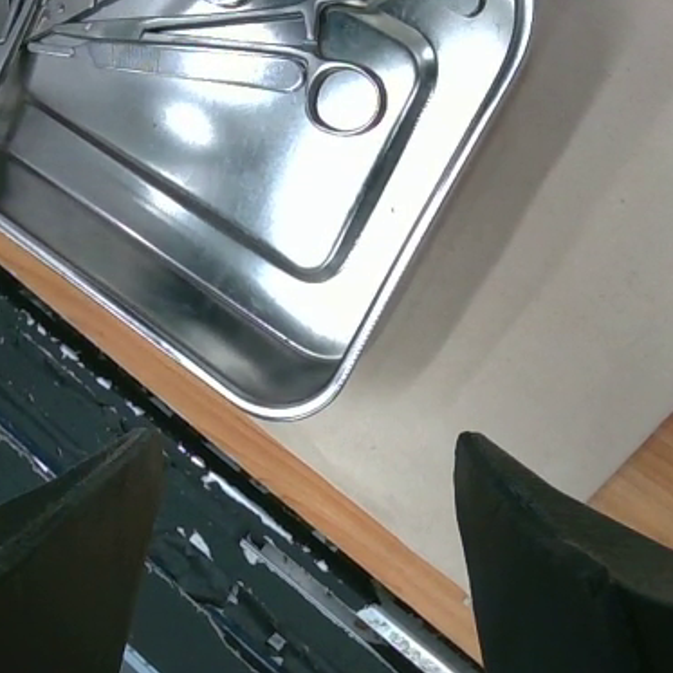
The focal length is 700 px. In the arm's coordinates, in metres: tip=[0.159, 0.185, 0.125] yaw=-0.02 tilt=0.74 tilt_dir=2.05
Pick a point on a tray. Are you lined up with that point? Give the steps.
Tray: at (387, 201)
Going straight down, the gripper lands at: (442, 347)
Gap right in the image ≈ -0.021 m
Gap up in the image ≈ 0.051 m
Image right, in the arm's axes = (cos(yaw), sin(yaw)) = (cos(-0.02), sin(-0.02)) = (1.000, -0.020)
Image up, in the arm's axes = (-sin(yaw), cos(yaw)) = (0.020, 1.000)
Move = gap right · image right + gap up · image up = -0.021 · (1.000, -0.020) + 0.051 · (0.020, 1.000) = (-0.020, 0.051) m
Goal = tip + move = (0.159, 0.185) + (-0.020, 0.051) = (0.139, 0.236) m
Distance to move = √((-0.020)² + 0.051²) = 0.055 m
Lined up (within 0.02 m)? 0.055 ≥ 0.02, so no
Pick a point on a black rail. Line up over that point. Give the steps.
Black rail: at (35, 453)
Going straight down, the gripper lands at: (442, 347)
Gap right in the image ≈ -0.208 m
Gap up in the image ≈ -0.073 m
Image right, in the arm's axes = (cos(yaw), sin(yaw)) = (cos(-0.02), sin(-0.02)) = (1.000, -0.020)
Image up, in the arm's axes = (-sin(yaw), cos(yaw)) = (0.020, 1.000)
Move = gap right · image right + gap up · image up = -0.208 · (1.000, -0.020) + (-0.073) · (0.020, 1.000) = (-0.209, -0.069) m
Goal = tip + move = (0.159, 0.185) + (-0.209, -0.069) = (-0.050, 0.116) m
Distance to move = √((-0.209)² + (-0.069)²) = 0.220 m
Lined up before moving (within 0.02 m)? 0.220 ≥ 0.02, so no
